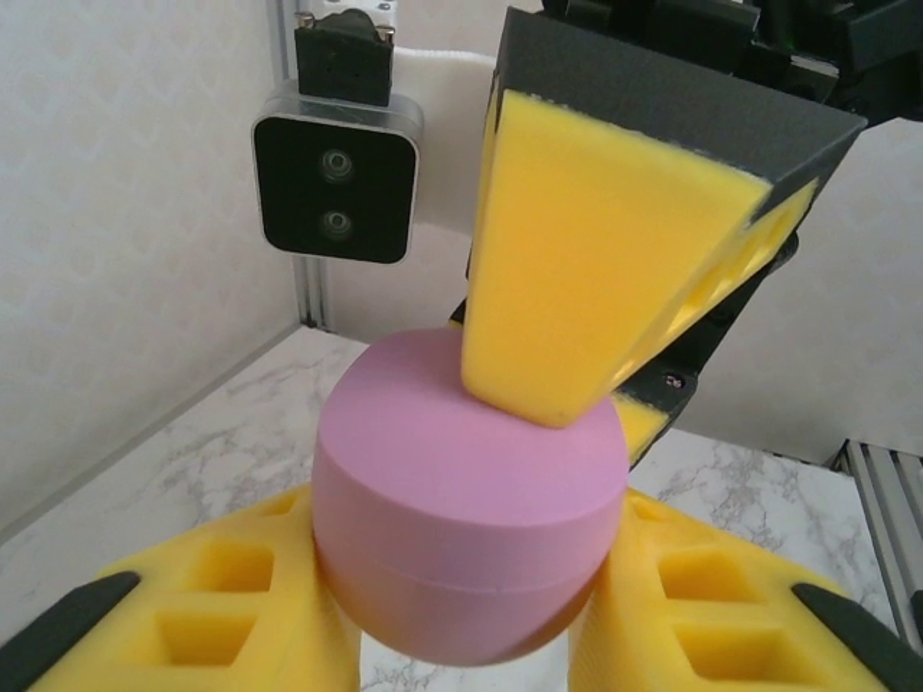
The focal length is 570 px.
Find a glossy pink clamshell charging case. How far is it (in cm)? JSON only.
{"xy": [466, 518], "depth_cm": 5.6}
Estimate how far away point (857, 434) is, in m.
0.654
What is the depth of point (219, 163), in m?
0.640
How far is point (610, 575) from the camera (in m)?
0.065
